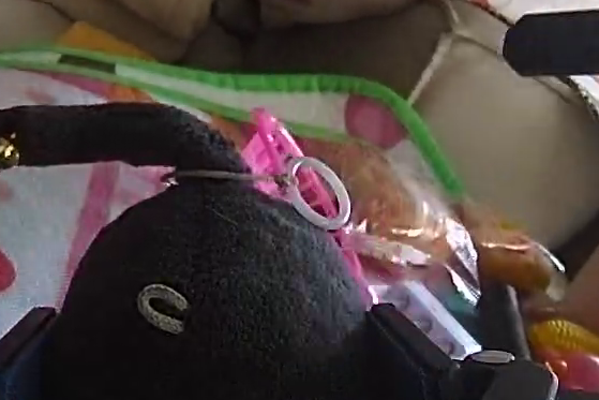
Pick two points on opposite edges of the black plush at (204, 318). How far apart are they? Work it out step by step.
Real size ~ 5.2 cm
Endpoints: (45, 346), (359, 292)
Apparent size = sqrt((359 - 45)**2 + (346 - 292)**2) = 319 px
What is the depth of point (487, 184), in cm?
54.3
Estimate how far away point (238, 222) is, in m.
0.131
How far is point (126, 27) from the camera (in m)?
0.683
